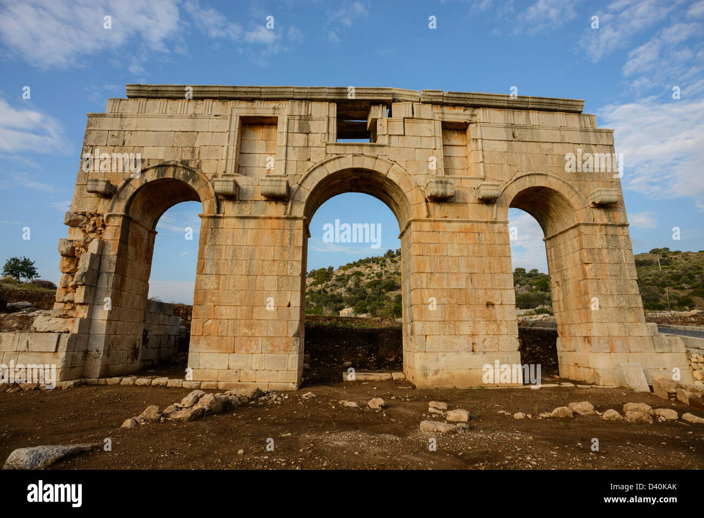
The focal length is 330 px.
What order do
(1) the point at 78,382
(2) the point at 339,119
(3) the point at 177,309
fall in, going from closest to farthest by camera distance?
(1) the point at 78,382
(2) the point at 339,119
(3) the point at 177,309

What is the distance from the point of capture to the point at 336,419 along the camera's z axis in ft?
18.4

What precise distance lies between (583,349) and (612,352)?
0.62m

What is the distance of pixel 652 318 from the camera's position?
22047 millimetres

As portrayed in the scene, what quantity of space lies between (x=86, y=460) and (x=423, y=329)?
6.37 m

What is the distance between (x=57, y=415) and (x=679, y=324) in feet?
88.8

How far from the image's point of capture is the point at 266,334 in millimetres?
7895

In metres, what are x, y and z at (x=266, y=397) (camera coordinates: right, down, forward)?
(-1.76, 2.85, 6.86)

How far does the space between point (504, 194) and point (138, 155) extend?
386 inches

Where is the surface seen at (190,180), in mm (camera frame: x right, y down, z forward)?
(-4204, -2049, 8711)

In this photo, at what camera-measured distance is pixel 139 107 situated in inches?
358

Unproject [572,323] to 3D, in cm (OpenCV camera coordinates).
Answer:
(603, 176, 912)

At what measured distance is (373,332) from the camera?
13805mm

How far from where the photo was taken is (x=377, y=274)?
4162cm

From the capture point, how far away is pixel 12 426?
5.07 metres

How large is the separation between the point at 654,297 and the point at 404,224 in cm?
3307

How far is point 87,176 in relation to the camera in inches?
346

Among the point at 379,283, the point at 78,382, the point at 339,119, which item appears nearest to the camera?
the point at 78,382

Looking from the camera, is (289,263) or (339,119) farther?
(339,119)

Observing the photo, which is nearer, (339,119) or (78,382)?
(78,382)

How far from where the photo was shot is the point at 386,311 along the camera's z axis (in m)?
26.6

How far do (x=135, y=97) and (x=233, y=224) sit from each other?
185 inches

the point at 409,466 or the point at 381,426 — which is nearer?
the point at 409,466
